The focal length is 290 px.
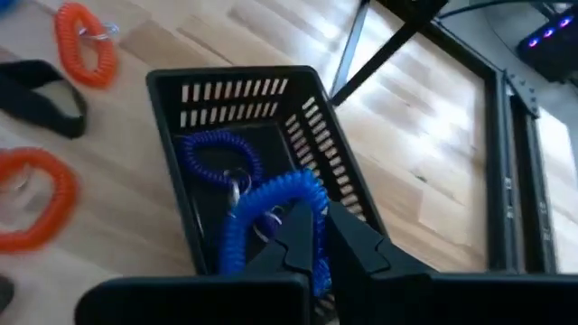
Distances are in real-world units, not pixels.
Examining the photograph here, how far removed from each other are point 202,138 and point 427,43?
1.169ft

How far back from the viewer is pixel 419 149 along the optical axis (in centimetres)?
31.3

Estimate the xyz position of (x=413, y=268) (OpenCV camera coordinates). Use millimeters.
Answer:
(25, 22, 61)

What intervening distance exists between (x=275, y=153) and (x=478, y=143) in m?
0.28

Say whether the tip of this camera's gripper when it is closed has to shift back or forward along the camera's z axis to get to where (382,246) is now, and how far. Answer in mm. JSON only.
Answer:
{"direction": "back", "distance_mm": 38}

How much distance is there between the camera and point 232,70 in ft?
0.60

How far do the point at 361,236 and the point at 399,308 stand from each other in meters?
0.03

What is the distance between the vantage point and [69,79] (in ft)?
0.63

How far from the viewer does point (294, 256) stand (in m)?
0.07

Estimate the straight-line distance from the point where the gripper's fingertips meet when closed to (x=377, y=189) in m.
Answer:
0.17

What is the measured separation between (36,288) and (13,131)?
0.298 feet

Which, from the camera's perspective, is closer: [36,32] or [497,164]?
[36,32]

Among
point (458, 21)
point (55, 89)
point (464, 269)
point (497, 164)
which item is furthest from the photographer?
point (458, 21)

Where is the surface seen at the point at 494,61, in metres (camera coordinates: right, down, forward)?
(0.309, -0.156, 0.451)

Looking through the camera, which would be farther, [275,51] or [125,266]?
[275,51]

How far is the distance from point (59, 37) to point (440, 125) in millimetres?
364

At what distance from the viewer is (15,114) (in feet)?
0.55

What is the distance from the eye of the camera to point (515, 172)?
339 millimetres

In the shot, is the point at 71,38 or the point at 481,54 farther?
the point at 481,54

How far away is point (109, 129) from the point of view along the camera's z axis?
0.19 metres

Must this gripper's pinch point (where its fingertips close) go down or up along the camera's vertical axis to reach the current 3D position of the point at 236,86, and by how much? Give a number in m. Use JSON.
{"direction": "up", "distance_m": 0.069}

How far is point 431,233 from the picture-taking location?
274 millimetres

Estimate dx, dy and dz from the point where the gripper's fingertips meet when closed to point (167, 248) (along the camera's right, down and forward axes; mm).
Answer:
(-89, 35, 69)

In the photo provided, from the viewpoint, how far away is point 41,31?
197mm

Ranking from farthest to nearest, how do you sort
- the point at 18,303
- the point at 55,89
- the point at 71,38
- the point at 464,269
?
the point at 464,269
the point at 71,38
the point at 55,89
the point at 18,303

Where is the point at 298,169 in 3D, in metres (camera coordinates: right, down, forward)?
(0.002, 0.006, 0.232)

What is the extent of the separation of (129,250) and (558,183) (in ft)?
1.58
